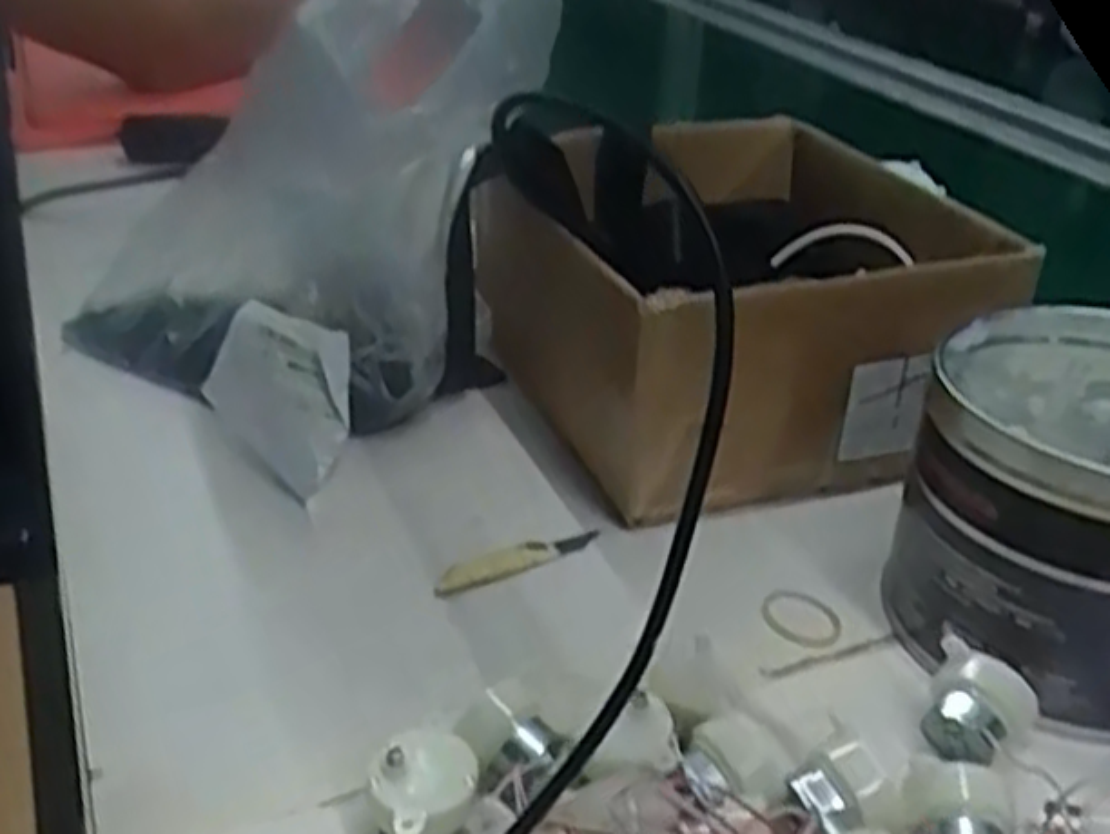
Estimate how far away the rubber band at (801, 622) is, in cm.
45.0
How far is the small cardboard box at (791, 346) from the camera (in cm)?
57.0
